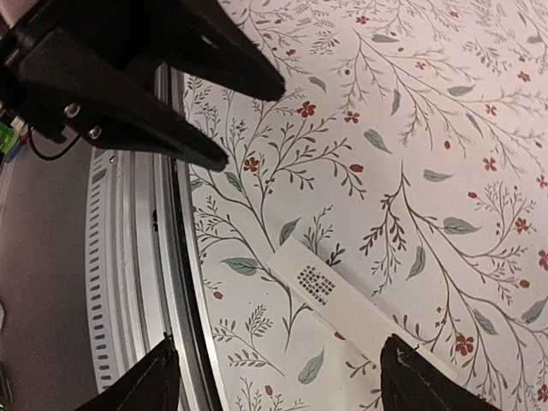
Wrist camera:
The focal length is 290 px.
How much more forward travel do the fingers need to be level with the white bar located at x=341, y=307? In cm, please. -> 7.0 cm
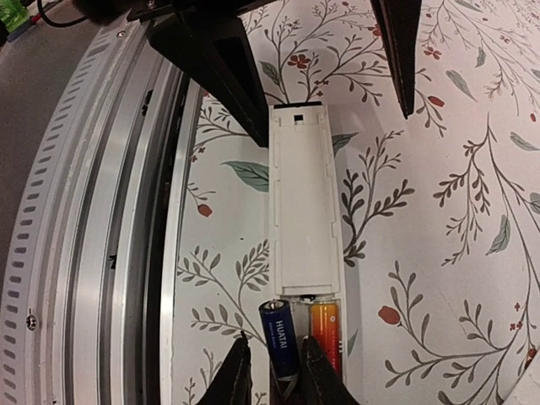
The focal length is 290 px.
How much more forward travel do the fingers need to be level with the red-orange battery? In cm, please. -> 0.8 cm
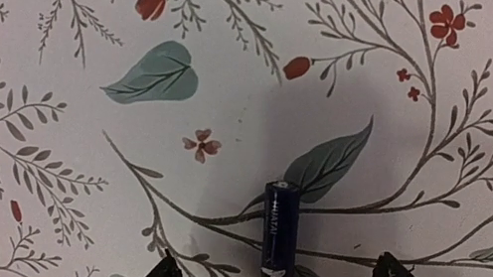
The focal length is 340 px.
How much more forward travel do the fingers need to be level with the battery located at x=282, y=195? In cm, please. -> 1.0 cm
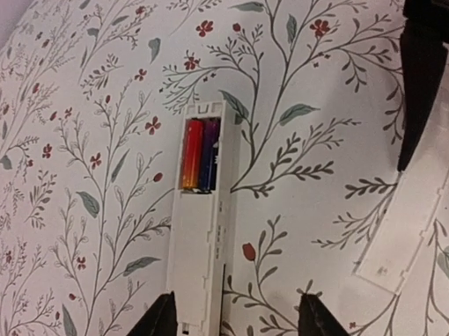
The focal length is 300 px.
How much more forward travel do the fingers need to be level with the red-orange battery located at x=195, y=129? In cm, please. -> 11.1 cm
